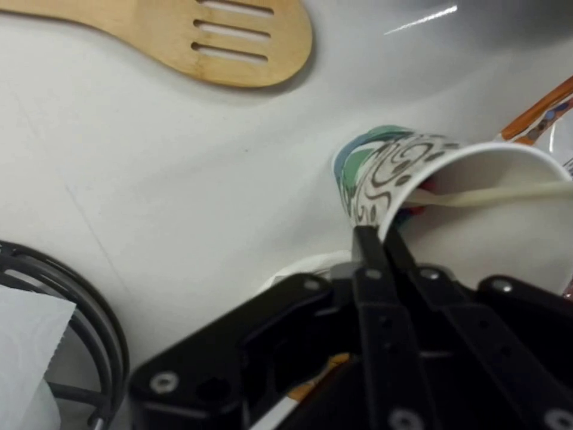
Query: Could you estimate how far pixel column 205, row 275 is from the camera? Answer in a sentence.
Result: Looking through the camera, pixel column 205, row 275 is about 27.7cm away.
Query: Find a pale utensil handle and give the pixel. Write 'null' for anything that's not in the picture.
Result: column 530, row 192
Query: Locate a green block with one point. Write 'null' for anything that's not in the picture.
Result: null
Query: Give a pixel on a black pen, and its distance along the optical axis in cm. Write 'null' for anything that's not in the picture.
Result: null
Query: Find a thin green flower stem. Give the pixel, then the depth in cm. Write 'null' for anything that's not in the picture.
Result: null
